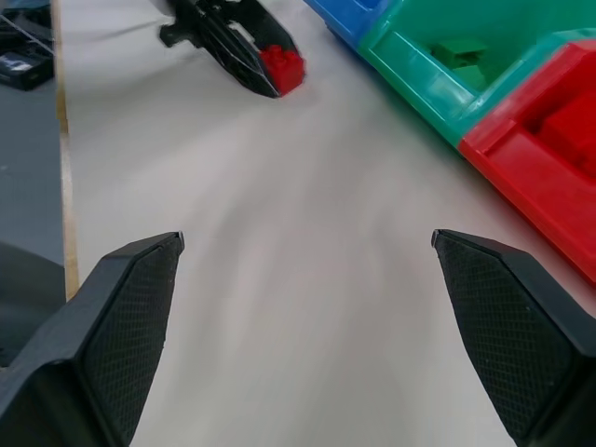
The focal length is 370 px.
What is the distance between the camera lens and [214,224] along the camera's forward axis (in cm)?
19.5

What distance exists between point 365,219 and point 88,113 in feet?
0.65

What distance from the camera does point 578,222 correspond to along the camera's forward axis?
0.16 m

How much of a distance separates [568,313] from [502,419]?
0.085ft

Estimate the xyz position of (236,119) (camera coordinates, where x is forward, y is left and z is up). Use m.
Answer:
(0.251, 0.039, 0.070)

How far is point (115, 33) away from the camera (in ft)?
1.08

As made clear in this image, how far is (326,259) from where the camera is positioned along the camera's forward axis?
183mm

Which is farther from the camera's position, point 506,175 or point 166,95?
point 166,95

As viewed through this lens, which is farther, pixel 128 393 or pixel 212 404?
pixel 212 404

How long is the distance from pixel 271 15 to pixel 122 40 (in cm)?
14.0

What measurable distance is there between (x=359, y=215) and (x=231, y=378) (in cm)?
10.6

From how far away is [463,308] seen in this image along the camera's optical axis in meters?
0.09

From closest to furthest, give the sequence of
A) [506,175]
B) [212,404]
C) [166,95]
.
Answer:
[212,404], [506,175], [166,95]

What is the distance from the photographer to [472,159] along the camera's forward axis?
0.20 metres

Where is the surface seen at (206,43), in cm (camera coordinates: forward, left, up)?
(27.3, 6.5, 13.4)

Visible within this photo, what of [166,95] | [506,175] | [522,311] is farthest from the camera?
[166,95]

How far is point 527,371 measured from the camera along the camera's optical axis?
64 millimetres

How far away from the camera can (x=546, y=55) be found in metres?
0.18

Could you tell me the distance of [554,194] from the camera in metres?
0.17

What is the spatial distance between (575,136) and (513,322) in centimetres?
13.8

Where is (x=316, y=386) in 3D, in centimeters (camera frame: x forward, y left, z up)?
(14.0, -0.9, -6.3)

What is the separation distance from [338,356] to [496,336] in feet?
0.28

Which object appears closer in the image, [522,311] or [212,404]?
[522,311]
